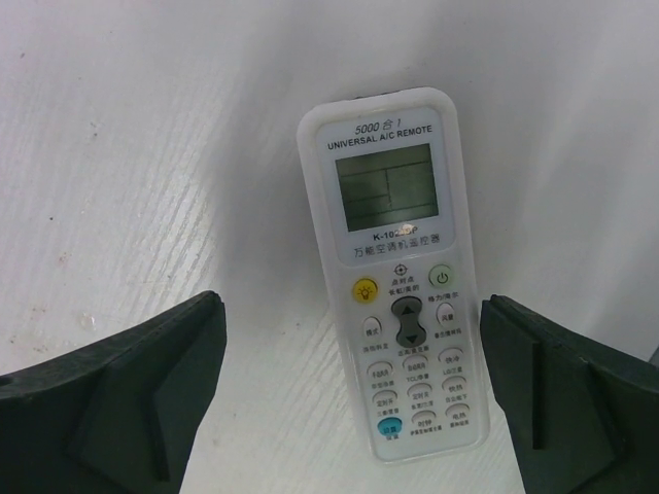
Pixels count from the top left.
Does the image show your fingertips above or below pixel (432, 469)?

Above.

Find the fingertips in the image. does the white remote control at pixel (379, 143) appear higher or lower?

Higher.

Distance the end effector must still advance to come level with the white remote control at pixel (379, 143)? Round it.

Roughly 3 centimeters.

